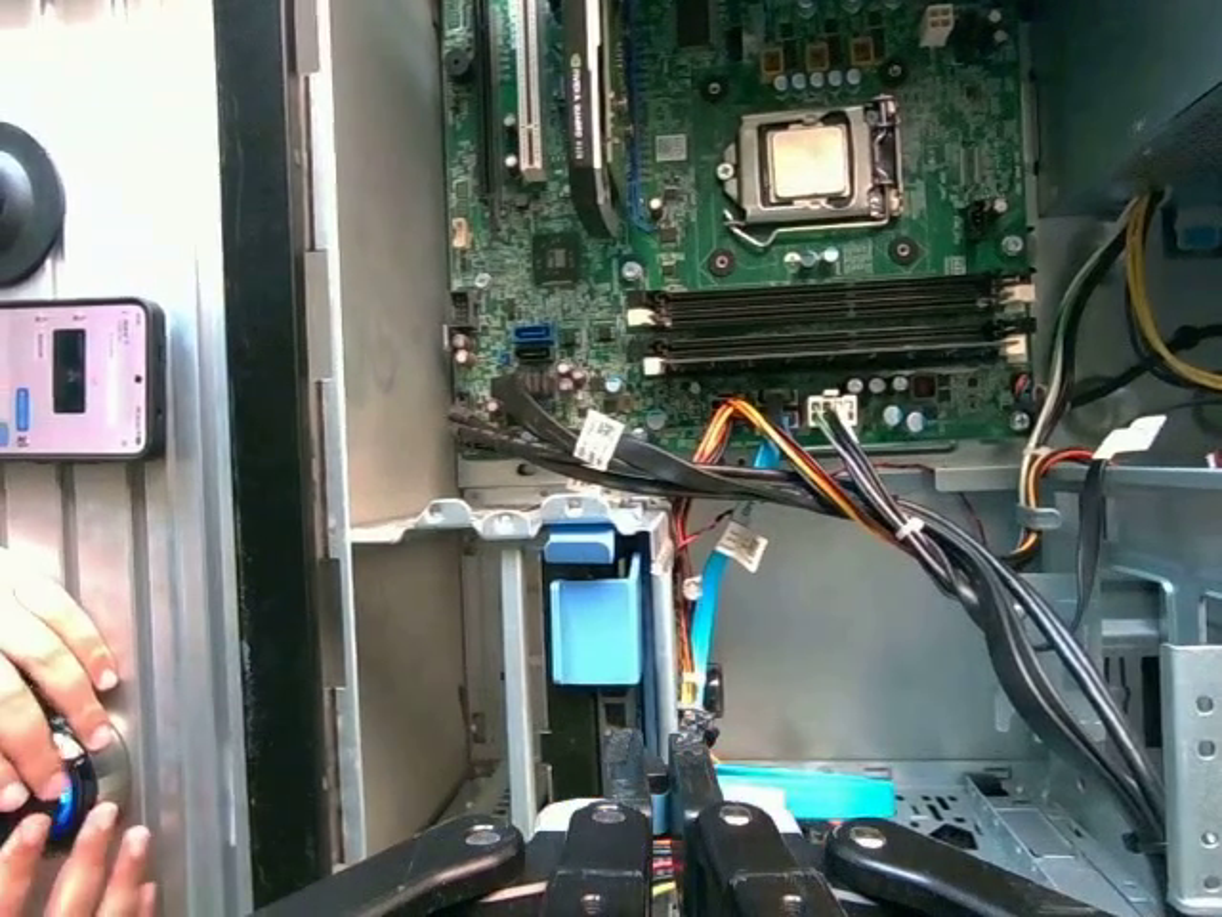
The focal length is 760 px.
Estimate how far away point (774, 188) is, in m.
0.316
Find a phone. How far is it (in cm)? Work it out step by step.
Pixel: (77, 375)
Edges: (83, 300), (83, 461)
Apparent size = 461 - 300 = 161 px
Actual size: about 7.9 cm
Depth = focal length * actual size / apparent size = 760 * 7.9 / 161 = 37.3 cm
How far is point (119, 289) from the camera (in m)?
0.377
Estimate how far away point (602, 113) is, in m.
0.261
